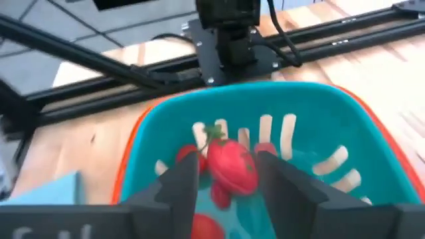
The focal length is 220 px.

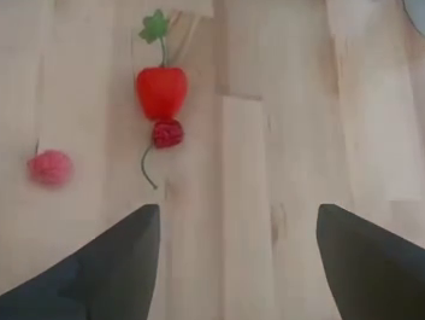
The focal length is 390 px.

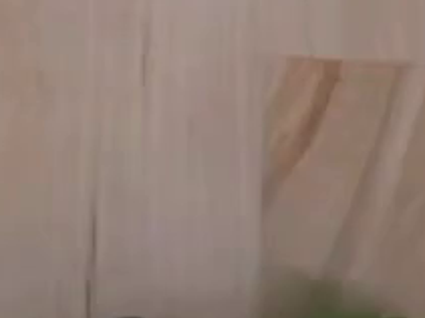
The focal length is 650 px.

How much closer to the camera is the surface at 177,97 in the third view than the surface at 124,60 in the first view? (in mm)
324 millimeters
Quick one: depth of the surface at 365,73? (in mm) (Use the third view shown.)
124 millimeters
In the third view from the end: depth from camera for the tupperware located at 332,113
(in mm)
214 millimeters
